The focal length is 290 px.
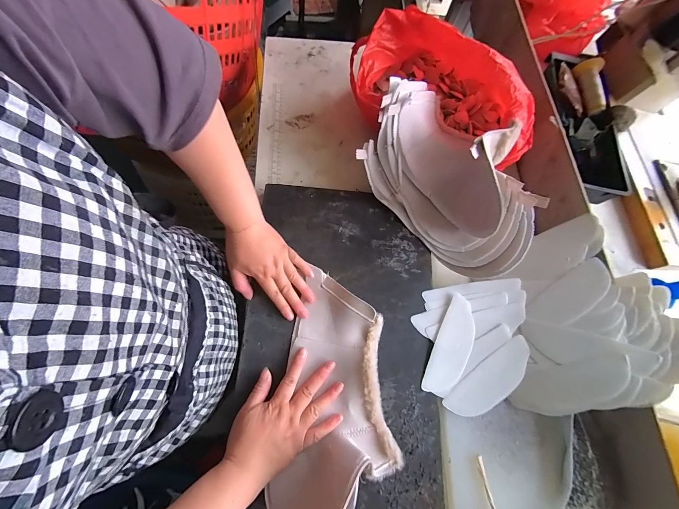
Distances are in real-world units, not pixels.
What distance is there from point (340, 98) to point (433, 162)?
27.6 centimetres

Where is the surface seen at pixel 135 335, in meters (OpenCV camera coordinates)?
(-0.138, 0.055, 0.198)

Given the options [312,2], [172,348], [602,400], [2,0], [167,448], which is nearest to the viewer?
[2,0]

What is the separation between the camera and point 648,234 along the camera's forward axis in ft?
1.822

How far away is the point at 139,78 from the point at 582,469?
2.256 feet

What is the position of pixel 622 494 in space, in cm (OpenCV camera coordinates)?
(39.1, 33.3, 40.2)

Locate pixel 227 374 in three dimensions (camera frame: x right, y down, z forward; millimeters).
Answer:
(-155, 166, 401)

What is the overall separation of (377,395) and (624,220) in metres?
0.597

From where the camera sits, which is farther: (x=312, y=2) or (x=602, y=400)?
(x=312, y=2)

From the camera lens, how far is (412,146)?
50.0 cm

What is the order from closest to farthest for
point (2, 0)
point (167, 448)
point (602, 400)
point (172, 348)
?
1. point (2, 0)
2. point (172, 348)
3. point (167, 448)
4. point (602, 400)

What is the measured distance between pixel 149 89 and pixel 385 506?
539mm

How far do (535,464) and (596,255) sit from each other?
0.318 meters

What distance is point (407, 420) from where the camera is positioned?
1.371 ft

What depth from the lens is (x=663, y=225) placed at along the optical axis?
22.14 inches

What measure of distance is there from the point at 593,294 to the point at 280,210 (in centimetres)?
50.3

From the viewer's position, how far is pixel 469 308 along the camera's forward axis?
46.6 centimetres

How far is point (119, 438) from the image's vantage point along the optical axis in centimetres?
22.0

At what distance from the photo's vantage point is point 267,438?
1.173 feet

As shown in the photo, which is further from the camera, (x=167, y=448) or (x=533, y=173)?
(x=533, y=173)

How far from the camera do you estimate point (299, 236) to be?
485 millimetres

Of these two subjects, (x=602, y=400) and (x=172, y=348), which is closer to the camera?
(x=172, y=348)

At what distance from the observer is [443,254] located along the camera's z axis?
1.628 feet
